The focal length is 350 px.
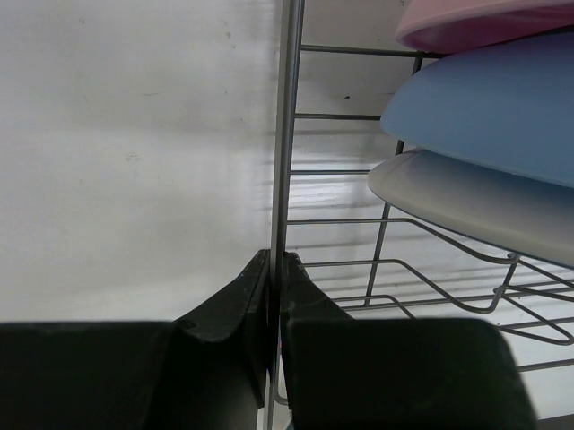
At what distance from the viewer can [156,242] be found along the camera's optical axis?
21.9 cm

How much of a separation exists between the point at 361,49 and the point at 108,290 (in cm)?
21.3

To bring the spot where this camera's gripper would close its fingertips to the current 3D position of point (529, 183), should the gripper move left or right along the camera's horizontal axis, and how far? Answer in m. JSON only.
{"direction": "right", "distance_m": 0.070}

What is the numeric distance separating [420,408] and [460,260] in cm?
28.3

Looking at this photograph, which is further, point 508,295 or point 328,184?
point 508,295

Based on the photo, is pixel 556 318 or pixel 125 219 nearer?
pixel 125 219

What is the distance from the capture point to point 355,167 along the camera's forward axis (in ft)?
0.723

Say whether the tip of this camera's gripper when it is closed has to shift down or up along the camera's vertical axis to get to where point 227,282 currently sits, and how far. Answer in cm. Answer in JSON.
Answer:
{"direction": "down", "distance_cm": 2.8}

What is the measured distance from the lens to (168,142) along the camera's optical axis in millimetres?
190

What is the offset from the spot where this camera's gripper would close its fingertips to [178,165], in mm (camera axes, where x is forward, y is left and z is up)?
(48, 57, 47)

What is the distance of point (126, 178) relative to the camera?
0.641 ft

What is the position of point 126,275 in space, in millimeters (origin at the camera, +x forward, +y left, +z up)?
(227, 106, -36)

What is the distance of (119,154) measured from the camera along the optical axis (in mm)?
188

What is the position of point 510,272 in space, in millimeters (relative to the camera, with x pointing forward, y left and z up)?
(300, -191, -46)

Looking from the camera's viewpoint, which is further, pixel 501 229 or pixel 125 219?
pixel 125 219

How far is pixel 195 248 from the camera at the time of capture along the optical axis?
0.227 m

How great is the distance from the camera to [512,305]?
32.7 centimetres

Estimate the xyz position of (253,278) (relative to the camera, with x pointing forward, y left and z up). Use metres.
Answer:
(0.109, 0.011, -0.018)

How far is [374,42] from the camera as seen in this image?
0.604 feet

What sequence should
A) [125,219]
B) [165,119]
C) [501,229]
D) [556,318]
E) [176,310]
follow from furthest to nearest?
1. [556,318]
2. [176,310]
3. [125,219]
4. [165,119]
5. [501,229]

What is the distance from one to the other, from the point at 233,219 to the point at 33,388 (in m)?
0.192

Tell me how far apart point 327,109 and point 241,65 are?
0.173 ft

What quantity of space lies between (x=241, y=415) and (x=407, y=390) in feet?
0.178

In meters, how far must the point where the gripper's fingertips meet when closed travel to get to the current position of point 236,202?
0.077

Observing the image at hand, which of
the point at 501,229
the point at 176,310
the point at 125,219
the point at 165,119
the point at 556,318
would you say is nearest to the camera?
the point at 501,229

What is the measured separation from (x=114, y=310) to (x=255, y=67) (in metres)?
0.184

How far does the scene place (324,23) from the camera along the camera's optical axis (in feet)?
0.575
